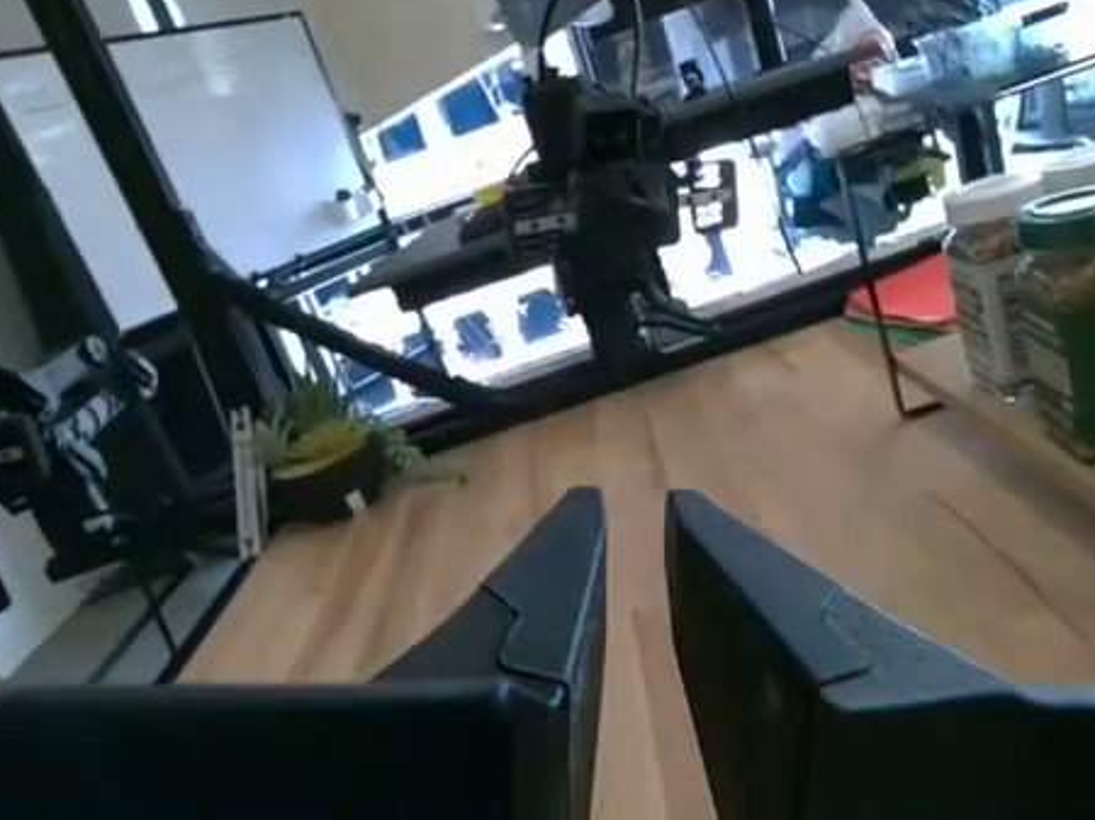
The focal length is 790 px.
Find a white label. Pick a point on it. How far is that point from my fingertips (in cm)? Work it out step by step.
Where the fingertips would meet: pixel (639, 522), depth ≈ 10.9 cm
White label: pixel (989, 307), depth ≈ 41.2 cm
Forward = object depth - fingertip depth = 41.2 - 10.9 = 30.3 cm
Right of the fingertips ≈ 21.3 cm
Down from the fingertips ≈ -6.0 cm
Distance = √(forward² + right² + down²) = √(30.3² + 21.3² + (-6.0)²) = 37.5 cm
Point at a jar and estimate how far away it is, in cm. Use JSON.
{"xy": [1091, 276], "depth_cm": 32.9}
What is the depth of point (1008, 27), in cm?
235.5
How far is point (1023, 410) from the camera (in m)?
0.407
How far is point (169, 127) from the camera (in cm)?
239.9
